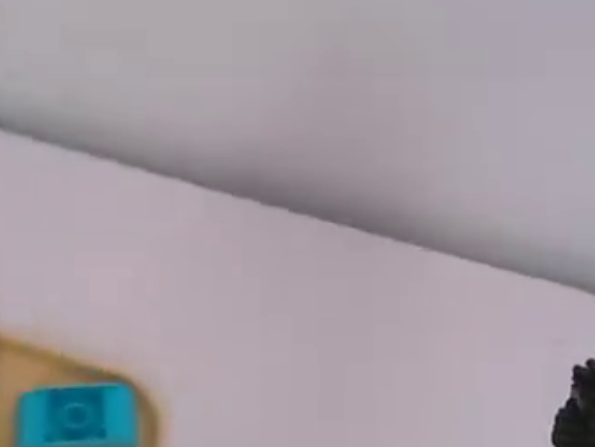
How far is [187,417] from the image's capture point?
1.275 feet

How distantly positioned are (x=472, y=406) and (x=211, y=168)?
0.791ft

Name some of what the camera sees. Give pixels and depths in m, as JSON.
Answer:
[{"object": "blue block", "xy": [75, 419], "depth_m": 0.353}]

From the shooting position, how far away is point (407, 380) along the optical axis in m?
0.436

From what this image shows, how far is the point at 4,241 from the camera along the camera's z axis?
0.439 m

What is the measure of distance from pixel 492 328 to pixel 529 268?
82 mm

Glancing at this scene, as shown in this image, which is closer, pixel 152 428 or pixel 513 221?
pixel 152 428

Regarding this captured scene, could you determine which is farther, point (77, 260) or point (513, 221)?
point (513, 221)

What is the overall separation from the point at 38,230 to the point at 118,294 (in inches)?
2.94

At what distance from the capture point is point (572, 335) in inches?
19.16

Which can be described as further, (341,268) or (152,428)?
(341,268)

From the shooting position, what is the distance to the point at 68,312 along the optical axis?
0.415 metres

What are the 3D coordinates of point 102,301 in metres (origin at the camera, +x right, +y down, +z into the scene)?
(-0.121, 0.049, 0.425)

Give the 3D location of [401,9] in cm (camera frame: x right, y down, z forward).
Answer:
(6.0, -12.5, 40.6)

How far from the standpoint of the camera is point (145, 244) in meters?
0.460

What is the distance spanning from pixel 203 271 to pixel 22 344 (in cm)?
12.4

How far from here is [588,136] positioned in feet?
1.464

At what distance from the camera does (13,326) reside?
40.0cm
